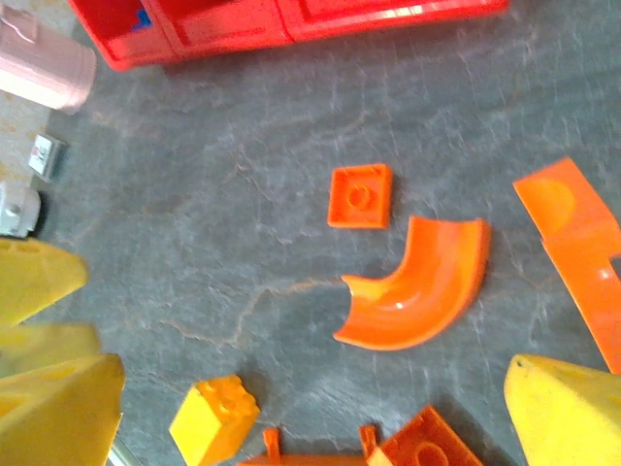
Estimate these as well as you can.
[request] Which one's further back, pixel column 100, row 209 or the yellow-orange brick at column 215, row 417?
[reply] pixel column 100, row 209
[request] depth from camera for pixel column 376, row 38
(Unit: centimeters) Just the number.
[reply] 22.5
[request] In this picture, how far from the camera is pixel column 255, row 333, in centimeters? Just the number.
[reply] 24.3
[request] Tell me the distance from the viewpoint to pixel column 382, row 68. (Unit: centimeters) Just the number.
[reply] 21.9
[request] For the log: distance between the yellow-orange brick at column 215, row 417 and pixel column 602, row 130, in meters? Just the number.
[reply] 0.231
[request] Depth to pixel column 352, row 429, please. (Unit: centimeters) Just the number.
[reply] 19.4
